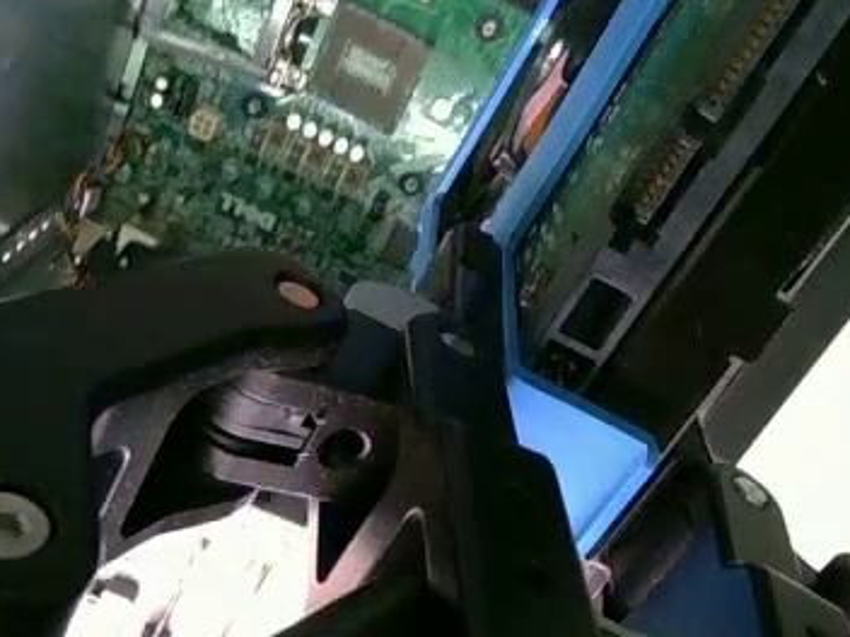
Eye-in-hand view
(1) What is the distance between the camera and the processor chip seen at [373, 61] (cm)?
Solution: 39.6
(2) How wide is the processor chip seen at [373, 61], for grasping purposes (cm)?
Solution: 4.0
